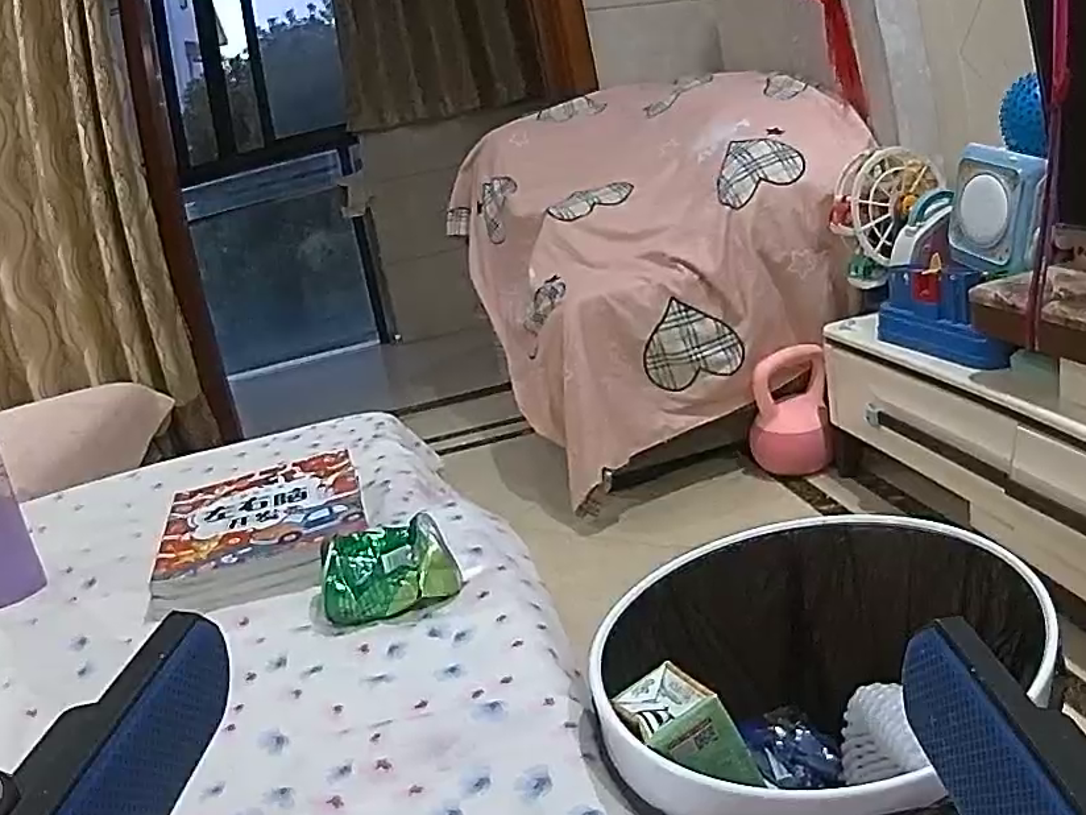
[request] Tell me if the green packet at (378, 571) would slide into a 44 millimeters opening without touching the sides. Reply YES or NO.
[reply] NO
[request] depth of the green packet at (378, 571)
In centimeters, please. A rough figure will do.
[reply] 46 centimeters
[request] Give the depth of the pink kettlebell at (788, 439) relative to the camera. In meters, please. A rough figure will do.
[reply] 1.61 meters
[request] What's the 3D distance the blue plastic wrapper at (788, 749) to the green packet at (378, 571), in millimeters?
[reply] 253 millimeters
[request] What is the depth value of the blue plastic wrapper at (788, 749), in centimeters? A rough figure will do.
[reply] 37 centimeters
